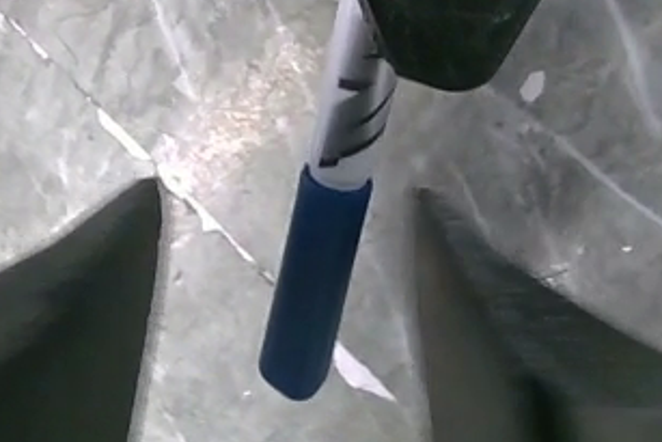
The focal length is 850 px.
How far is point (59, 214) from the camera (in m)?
0.236
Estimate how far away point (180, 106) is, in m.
0.228
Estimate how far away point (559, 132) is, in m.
0.211
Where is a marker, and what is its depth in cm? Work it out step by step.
Pixel: (333, 184)
Edges: (297, 183), (369, 199)
Size in the image = √((369 - 297)² + (199 - 183)²) = 74 px
Real size ≈ 1.1 cm
Distance from the camera = focal length × real size / size in the image = 850 × 1.1 / 74 = 12.6 cm
